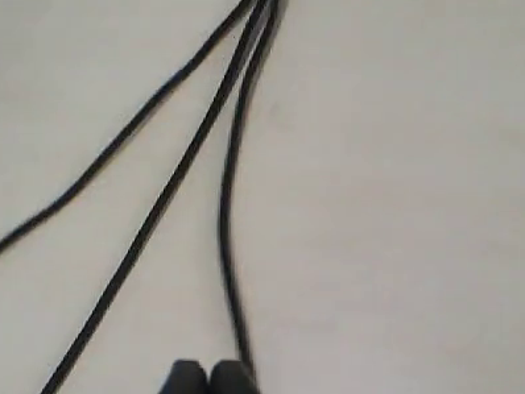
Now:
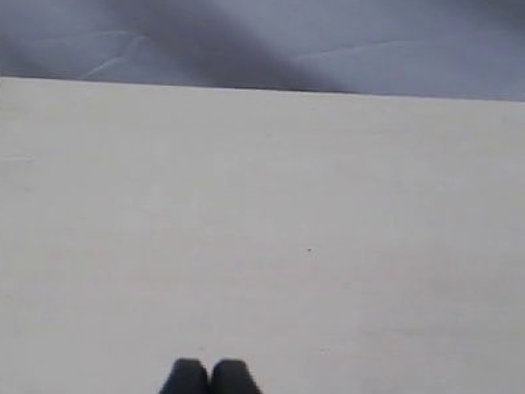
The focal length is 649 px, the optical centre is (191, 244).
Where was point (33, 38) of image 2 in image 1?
out of view
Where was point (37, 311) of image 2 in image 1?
[429, 48]
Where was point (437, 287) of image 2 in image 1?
out of view
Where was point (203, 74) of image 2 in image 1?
out of view
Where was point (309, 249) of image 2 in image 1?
out of view
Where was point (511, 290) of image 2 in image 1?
out of view
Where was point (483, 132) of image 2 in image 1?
out of view
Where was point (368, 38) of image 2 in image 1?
out of view
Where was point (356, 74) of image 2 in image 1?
out of view
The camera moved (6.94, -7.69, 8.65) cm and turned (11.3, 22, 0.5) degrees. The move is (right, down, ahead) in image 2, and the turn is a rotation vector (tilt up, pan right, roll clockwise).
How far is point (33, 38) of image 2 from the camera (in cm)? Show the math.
Match in image 1: out of view, so can't triangulate
Estimated depth ≈ 83.6 cm
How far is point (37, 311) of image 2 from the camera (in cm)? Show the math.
Match in image 1: (429, 48)
Lens distortion: small
Corrected for the turn = (429, 48) rotated by (-11.3, -22, -0.5) degrees = (164, 189)
Shift in x = 164 − 37 = 127 px
Pixels from centre = 164 − 191 = -27 px
Depth = (focal length × move right − pixels from centre × move ahead) ÷ shift = (649 × 6.94 − (-27) × 8.65) ÷ 127 = (4504.06 − (-233.55)) ÷ 127 = 4737.61 ÷ 127 = 37.3 cm
